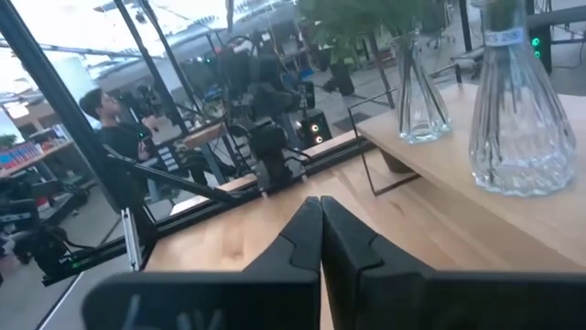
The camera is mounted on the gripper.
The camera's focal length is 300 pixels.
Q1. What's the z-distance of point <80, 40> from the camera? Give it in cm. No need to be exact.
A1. 302 centimeters, roughly.

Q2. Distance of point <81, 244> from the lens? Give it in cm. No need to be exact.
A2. Its depth is about 81 centimeters.

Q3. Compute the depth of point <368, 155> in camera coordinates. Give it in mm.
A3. Roughly 736 millimeters.

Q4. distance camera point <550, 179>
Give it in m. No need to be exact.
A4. It's about 0.22 meters away.

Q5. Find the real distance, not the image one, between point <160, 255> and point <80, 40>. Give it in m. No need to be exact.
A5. They're about 3.38 meters apart.

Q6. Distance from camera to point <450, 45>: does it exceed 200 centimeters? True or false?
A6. true

